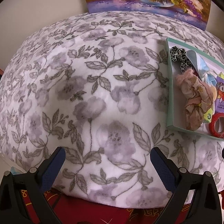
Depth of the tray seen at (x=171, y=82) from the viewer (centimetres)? 17.0 centimetres
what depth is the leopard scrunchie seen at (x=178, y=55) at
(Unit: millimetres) 173 millimetres
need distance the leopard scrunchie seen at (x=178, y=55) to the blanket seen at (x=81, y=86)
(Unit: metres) 0.227 metres
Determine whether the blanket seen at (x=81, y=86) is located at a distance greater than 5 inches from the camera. Yes
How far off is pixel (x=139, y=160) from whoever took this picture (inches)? 6.4 inches
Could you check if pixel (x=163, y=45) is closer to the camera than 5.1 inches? No
